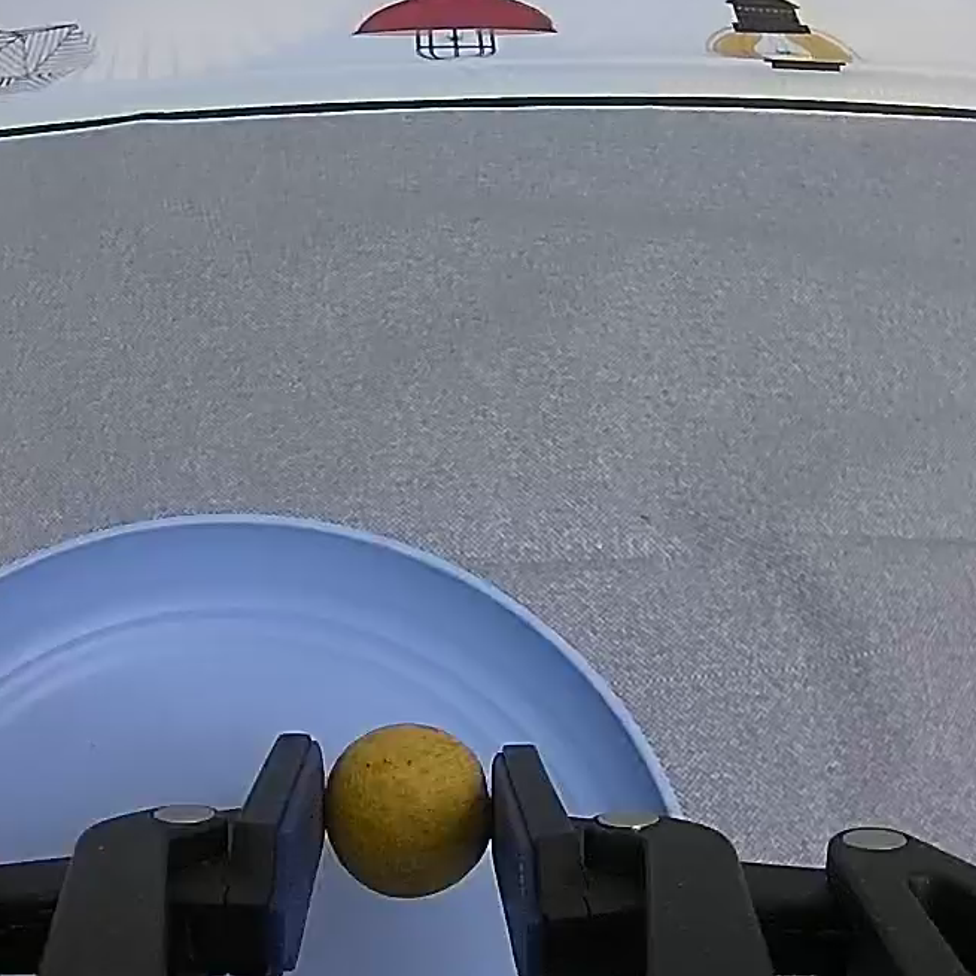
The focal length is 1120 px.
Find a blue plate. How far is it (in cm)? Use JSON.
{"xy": [134, 666], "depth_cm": 26.1}
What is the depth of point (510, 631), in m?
0.244
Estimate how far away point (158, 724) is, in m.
0.253
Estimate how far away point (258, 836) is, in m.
0.105
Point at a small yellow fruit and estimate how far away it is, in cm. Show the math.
Location: (407, 808)
Edge pixels: (408, 724), (408, 897)
Apparent size = 897 - 724 = 173 px
True size ~ 2.2 cm
Depth = focal length * true size / apparent size = 1120 * 2.2 / 173 = 14.2 cm
